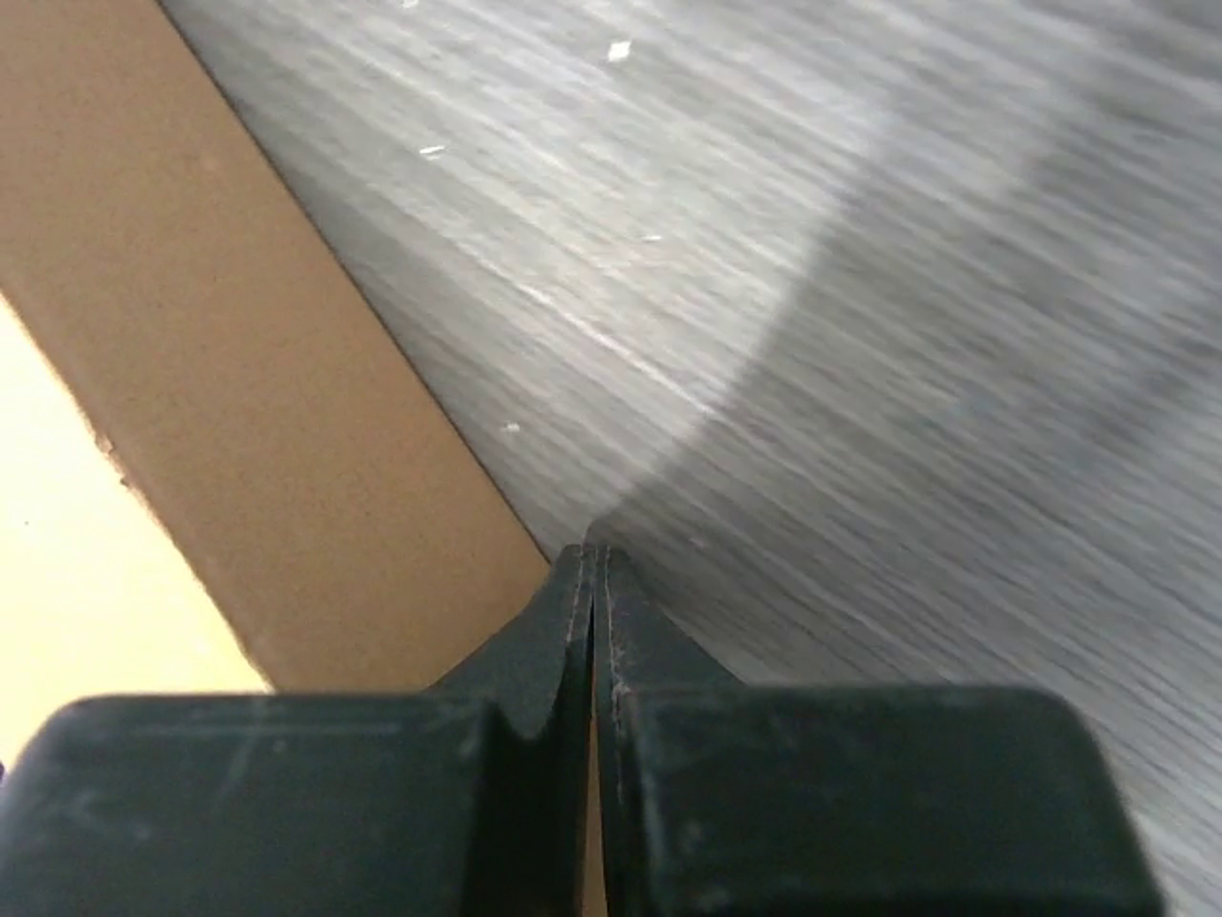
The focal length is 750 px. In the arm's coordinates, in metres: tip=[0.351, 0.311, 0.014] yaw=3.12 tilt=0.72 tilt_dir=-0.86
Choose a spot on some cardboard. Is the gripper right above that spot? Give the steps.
Cardboard: at (316, 488)
Going straight down, the gripper lands at: (598, 550)
Offset right in the picture: about -0.030 m
Offset up in the picture: about 0.022 m
Picture right, in the arm's axes = (cos(yaw), sin(yaw)) = (cos(3.12), sin(3.12)) = (-1.000, 0.022)
Picture up, in the arm's axes = (-sin(yaw), cos(yaw)) = (-0.022, -1.000)
Move = offset right * picture right + offset up * picture up = -0.030 * (-1.000, 0.022) + 0.022 * (-0.022, -1.000) = (0.030, -0.023) m
New position = tip + move = (0.351, 0.311) + (0.030, -0.023) = (0.381, 0.288) m
Length of the move = sqrt(0.030^2 + (-0.023)^2) = 0.038 m
Lined up (within 0.02 m)? 0.038 >= 0.02, so no
